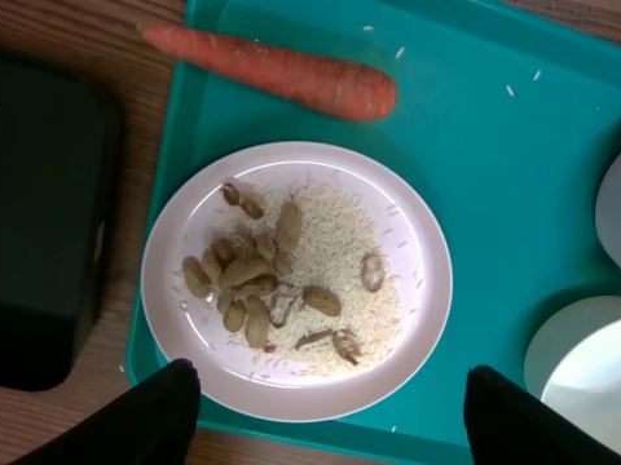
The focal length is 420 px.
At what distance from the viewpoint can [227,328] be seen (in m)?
0.270

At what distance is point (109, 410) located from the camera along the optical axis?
7.0 cm

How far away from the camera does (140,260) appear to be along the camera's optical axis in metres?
0.270

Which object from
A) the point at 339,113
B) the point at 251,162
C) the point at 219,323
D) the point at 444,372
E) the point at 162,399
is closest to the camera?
the point at 162,399

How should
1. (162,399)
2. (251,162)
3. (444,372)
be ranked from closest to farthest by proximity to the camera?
(162,399) < (251,162) < (444,372)

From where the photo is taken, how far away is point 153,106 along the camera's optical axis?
24.2 centimetres

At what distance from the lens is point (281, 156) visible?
0.240 metres

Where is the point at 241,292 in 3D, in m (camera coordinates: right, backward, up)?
(-0.042, -0.258, -0.037)

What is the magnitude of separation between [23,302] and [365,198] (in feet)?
0.742

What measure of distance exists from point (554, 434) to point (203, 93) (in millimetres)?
228

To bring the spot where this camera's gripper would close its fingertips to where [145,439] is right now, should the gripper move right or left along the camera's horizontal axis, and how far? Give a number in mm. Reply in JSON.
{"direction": "left", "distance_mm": 32}

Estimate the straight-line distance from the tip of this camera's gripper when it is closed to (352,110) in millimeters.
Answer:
156

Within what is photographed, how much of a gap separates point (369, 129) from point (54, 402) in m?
0.286

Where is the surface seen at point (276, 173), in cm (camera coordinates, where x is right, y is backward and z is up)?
(-1.9, -24.4, 3.4)

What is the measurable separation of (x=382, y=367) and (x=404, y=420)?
0.061 metres

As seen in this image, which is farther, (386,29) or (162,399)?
(386,29)

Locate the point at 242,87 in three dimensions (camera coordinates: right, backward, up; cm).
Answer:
(-3.7, -23.6, 8.1)

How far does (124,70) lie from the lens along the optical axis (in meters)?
0.236

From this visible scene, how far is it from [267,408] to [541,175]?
234 millimetres

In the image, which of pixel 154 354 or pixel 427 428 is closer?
pixel 154 354

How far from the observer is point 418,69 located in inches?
9.16

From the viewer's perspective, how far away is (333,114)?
0.222 meters

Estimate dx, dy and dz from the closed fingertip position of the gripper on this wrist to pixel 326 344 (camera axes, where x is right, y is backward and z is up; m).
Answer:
(0.006, -0.179, -0.039)

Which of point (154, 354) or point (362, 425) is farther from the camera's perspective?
point (362, 425)

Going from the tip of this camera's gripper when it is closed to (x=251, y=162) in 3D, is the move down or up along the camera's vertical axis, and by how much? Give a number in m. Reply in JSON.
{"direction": "up", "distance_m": 0.074}

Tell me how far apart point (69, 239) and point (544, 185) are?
0.294m

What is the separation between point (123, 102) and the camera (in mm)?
241
